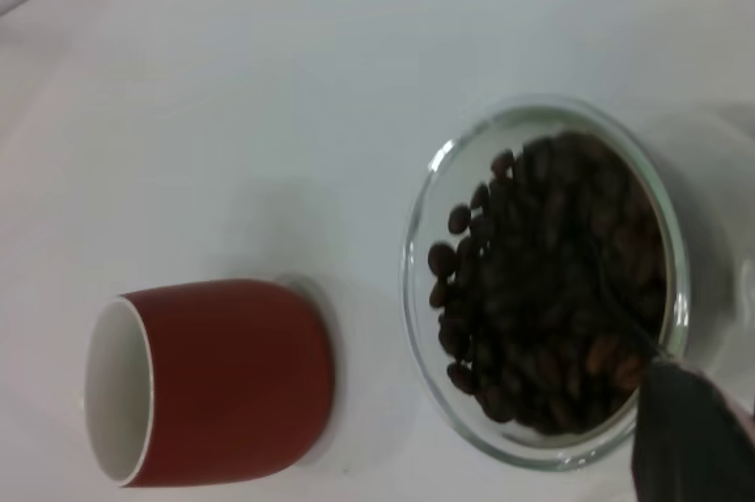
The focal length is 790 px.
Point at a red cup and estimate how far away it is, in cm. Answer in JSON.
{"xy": [211, 379], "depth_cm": 32.5}
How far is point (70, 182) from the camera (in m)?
0.65
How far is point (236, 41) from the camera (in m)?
0.46
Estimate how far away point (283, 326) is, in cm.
35.9
